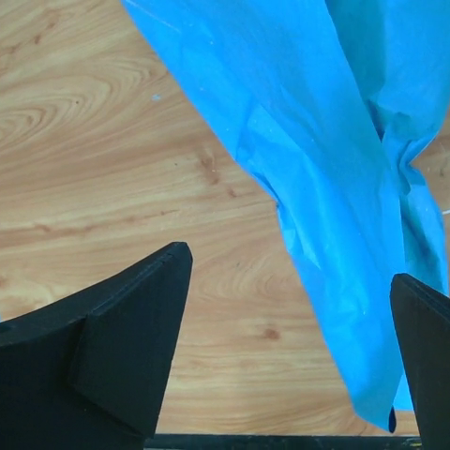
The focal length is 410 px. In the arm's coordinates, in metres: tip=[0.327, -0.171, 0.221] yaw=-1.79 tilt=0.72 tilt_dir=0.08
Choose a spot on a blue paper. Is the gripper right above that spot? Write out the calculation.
Blue paper: at (249, 52)
Where the gripper would land: (340, 215)
Error right in the picture ≈ -0.051 m
Error up in the picture ≈ 0.103 m
Picture right, in the arm's axes = (cos(yaw), sin(yaw)) = (cos(-1.79), sin(-1.79)) = (-0.217, -0.976)
Picture up, in the arm's axes = (-sin(yaw), cos(yaw)) = (0.976, -0.217)
Move = error right * picture right + error up * picture up = -0.051 * (-0.217, -0.976) + 0.103 * (0.976, -0.217) = (0.112, 0.027) m
Goal = tip + move = (0.327, -0.171) + (0.112, 0.027) = (0.439, -0.144) m
Length of the move = sqrt(0.112^2 + 0.027^2) = 0.115 m
Lined up (within 0.02 m)? 0.115 >= 0.02, so no
